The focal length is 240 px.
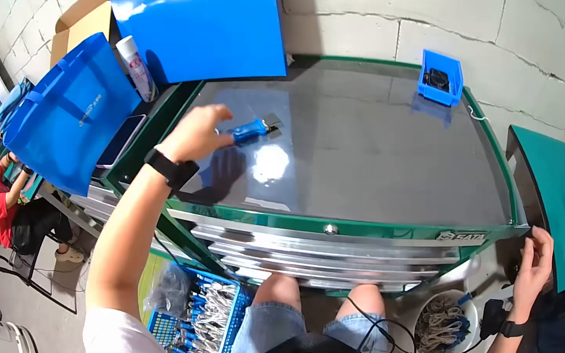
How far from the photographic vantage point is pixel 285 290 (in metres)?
0.606

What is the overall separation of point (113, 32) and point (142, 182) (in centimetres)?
54.7

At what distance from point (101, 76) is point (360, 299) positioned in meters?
0.875

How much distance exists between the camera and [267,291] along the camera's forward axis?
0.612 meters

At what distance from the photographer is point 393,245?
0.416 metres

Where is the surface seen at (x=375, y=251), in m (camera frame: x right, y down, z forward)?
(0.181, 0.147, 0.427)

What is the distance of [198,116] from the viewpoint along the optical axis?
31.1 centimetres

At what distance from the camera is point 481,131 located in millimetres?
372

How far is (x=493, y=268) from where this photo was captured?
883 mm

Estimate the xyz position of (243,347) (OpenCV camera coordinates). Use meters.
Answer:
(-0.093, 0.425, 0.476)

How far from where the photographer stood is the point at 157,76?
1.945 ft

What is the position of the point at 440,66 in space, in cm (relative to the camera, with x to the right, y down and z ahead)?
(40.1, -27.2, 46.0)

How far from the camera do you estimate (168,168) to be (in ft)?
0.875

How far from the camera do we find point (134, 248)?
244 millimetres

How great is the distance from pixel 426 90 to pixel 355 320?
579 millimetres

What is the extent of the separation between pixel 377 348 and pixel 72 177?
2.696ft
